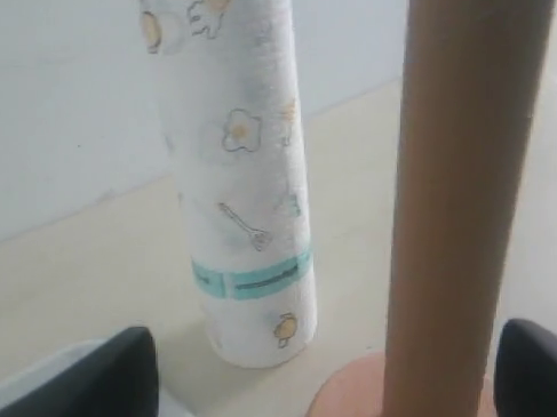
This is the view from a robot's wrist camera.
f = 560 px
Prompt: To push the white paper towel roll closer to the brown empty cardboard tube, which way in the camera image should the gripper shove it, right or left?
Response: right

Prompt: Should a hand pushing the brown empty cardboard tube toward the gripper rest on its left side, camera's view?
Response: no

